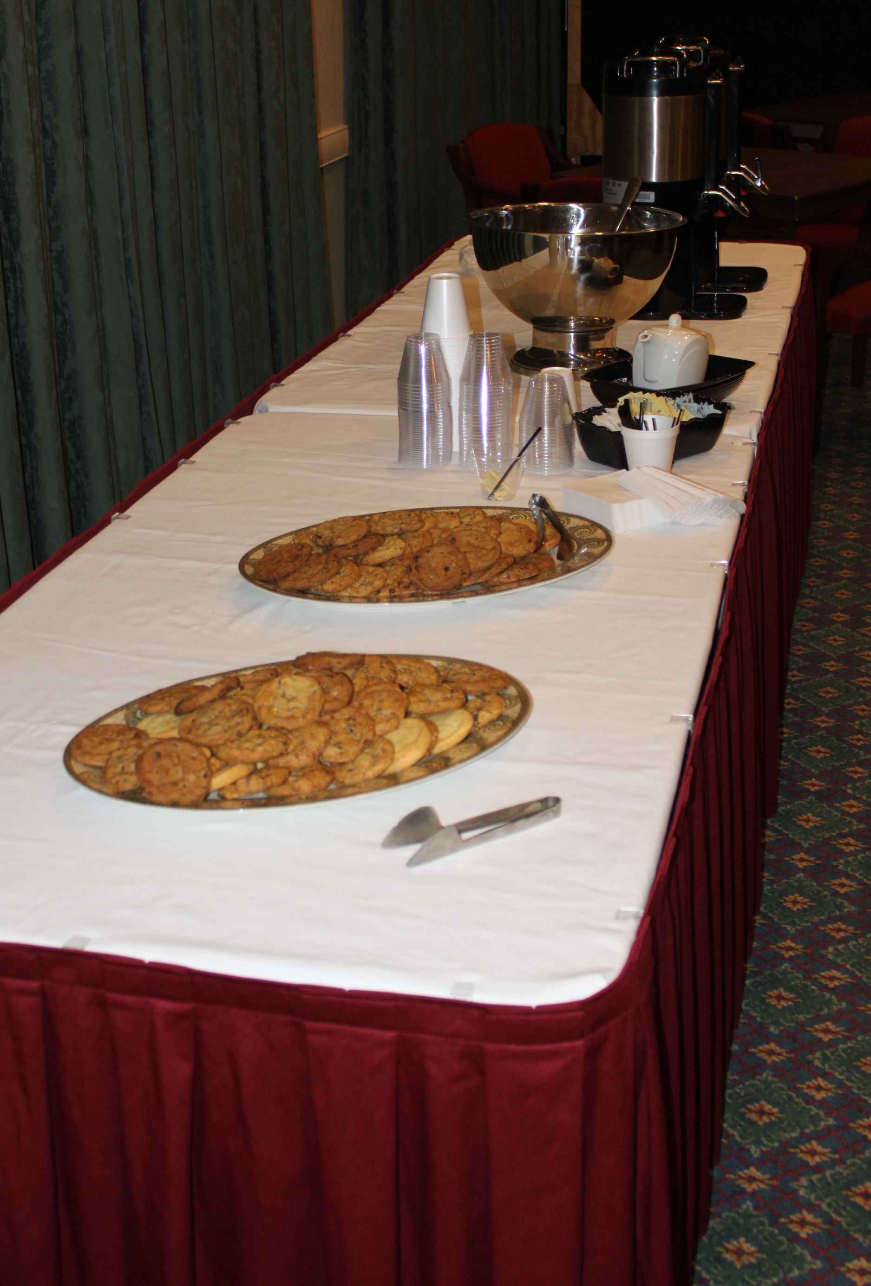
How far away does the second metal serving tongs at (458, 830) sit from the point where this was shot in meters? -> Looks like 2.18 m.
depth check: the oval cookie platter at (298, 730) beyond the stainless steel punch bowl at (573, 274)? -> nope
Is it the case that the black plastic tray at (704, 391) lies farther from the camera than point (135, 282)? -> nope
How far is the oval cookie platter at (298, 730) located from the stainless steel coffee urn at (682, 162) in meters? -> roughly 1.99 m
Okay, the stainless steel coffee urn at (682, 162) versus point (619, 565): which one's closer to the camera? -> Point (619, 565), I think.
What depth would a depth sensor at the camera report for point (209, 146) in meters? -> Around 4.95 m.
